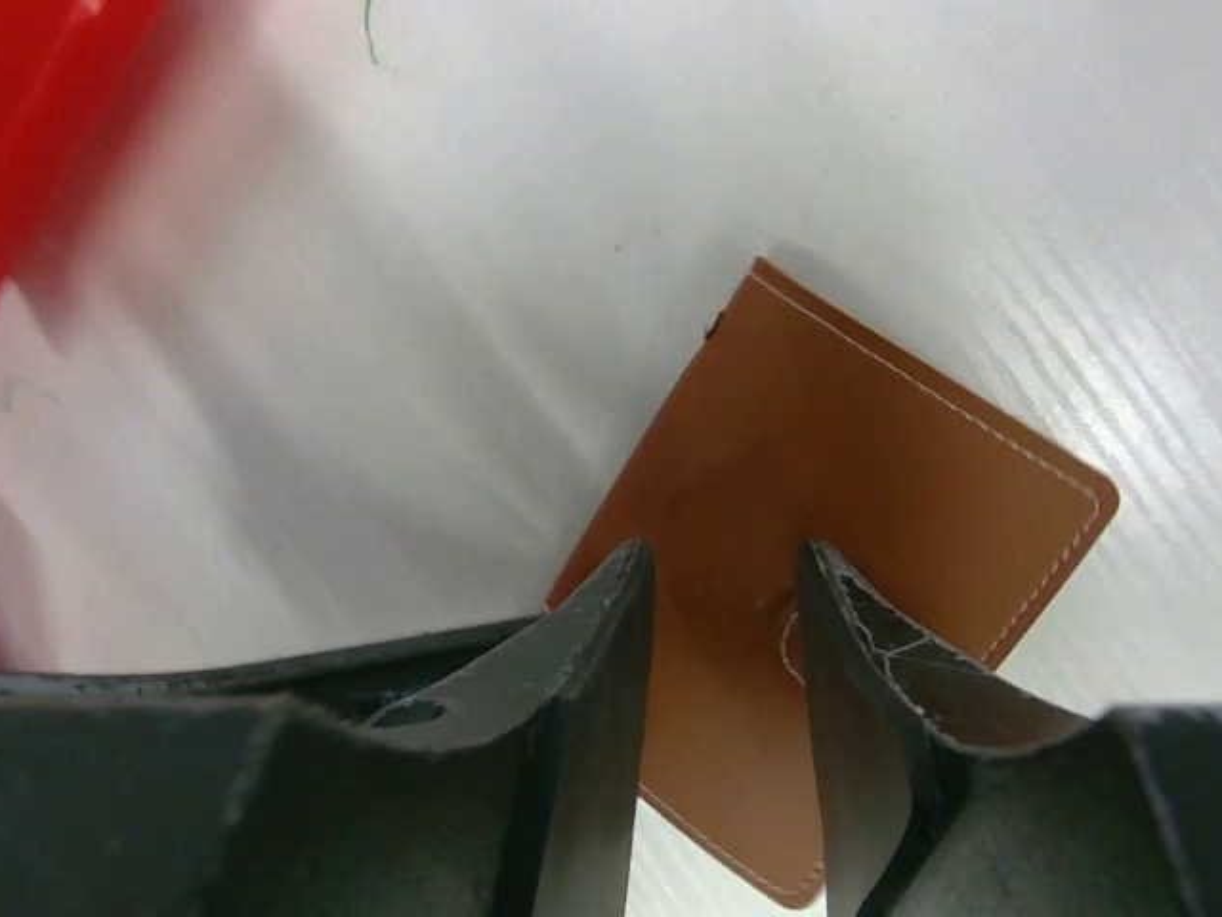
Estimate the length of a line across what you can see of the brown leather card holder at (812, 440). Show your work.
Physical size ≈ 10.5 cm
Opposite edges: (658, 809), (942, 376)
Size in pixels = √((942 - 658)² + (809 - 376)²) = 518 px
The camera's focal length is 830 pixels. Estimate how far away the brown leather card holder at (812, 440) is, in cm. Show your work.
Distance from the camera = focal length · physical size / size in pixels = 830 · 10.5 / 518 = 16.8 cm
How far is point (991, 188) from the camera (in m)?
0.152
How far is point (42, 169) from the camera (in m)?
0.169
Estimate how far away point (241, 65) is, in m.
0.182
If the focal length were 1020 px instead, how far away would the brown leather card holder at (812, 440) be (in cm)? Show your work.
Distance from the camera = focal length · physical size / size in pixels = 1020 · 10.5 / 518 = 20.7 cm
